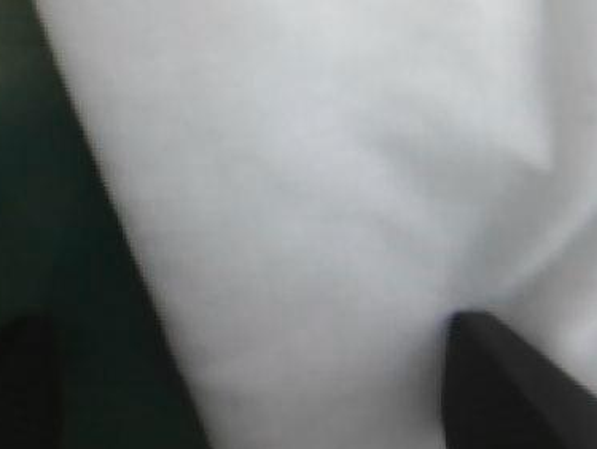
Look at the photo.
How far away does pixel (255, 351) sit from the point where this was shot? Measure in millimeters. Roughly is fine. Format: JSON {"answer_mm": 120}
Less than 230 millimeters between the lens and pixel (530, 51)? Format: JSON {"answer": true}
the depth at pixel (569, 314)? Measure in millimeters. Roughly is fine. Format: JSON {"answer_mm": 118}
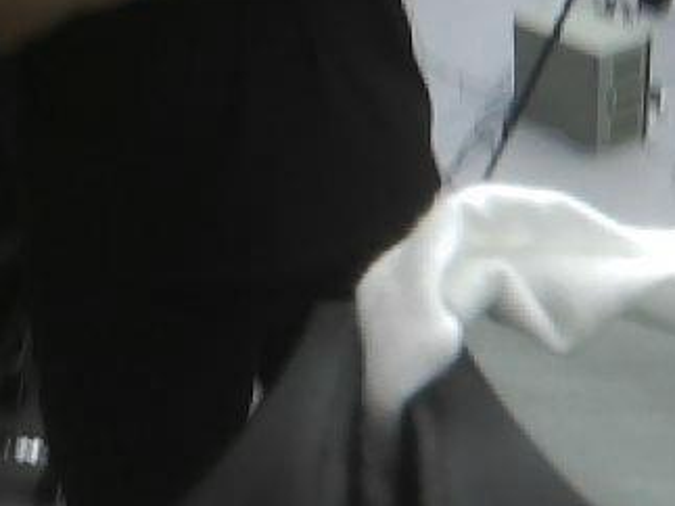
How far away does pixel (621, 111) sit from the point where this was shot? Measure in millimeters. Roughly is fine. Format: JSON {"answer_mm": 2366}
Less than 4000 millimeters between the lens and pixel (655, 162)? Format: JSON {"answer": true}
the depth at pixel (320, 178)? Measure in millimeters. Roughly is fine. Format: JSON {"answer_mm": 833}
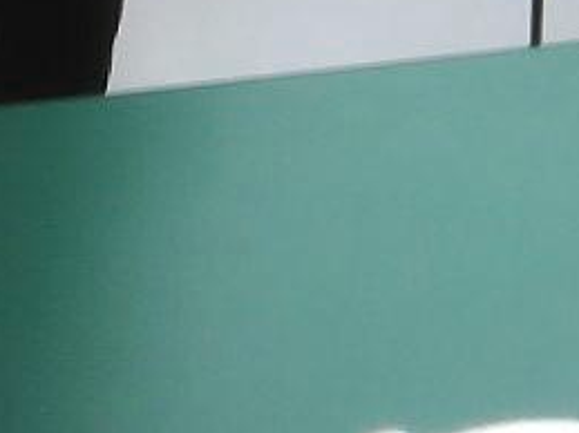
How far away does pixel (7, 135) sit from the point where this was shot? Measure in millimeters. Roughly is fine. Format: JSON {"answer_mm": 686}
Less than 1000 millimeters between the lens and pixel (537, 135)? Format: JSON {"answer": true}
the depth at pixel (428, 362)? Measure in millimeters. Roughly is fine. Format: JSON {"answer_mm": 585}
